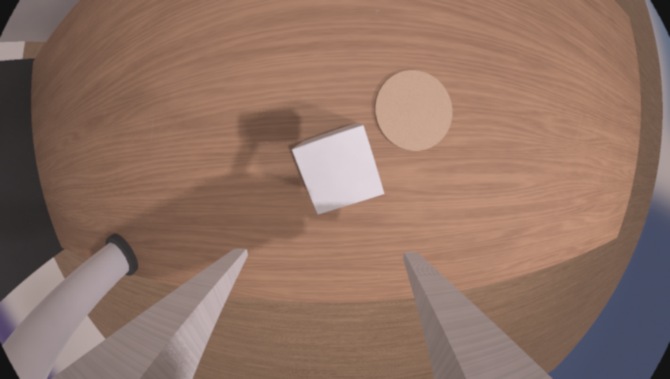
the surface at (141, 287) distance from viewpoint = 49.6 inches
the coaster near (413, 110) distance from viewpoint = 8.6 inches
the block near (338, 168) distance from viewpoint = 7.2 inches
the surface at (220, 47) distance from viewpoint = 8.0 inches
